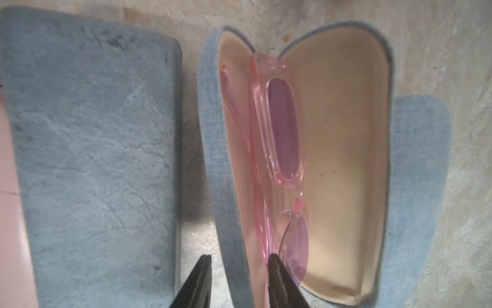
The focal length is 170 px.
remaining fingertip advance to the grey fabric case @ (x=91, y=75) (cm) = 2.0
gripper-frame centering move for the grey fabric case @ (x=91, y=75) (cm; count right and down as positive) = [-6.6, -8.5]
